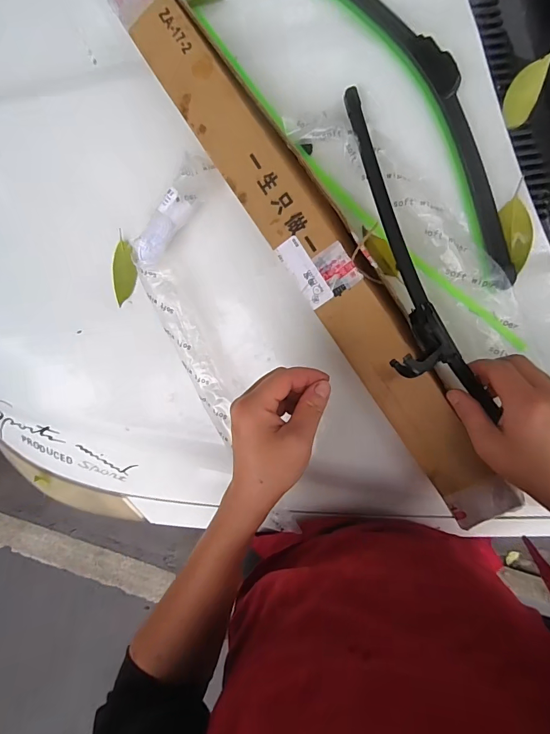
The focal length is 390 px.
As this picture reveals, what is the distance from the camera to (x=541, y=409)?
32.2cm

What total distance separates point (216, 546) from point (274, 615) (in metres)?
0.068

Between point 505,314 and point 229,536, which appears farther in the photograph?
point 505,314

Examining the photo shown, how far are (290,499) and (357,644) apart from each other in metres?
0.244

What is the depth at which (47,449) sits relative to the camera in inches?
26.00

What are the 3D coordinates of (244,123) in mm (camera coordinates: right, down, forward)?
(-32, -251, 404)

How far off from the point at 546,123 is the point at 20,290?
2.886ft

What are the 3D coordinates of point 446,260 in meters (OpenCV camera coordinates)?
(0.171, -0.107, 0.399)

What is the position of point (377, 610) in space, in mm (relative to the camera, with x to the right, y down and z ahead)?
(69, 166, 268)

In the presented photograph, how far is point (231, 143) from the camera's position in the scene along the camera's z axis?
0.411 metres

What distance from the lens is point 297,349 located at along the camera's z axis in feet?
1.560

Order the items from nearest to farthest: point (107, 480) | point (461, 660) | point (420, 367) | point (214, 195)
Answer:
point (461, 660) → point (420, 367) → point (214, 195) → point (107, 480)

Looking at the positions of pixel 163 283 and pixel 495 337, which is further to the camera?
pixel 163 283

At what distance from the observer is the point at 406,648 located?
9.07 inches

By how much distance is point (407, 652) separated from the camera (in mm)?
227

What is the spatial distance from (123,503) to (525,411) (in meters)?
0.588

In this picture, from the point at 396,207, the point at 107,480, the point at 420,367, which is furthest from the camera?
the point at 107,480

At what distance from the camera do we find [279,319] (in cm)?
47.4

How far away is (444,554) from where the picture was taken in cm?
38.3

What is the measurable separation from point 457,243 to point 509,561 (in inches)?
60.37

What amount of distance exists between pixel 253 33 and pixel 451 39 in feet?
0.705

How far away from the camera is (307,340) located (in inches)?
18.71
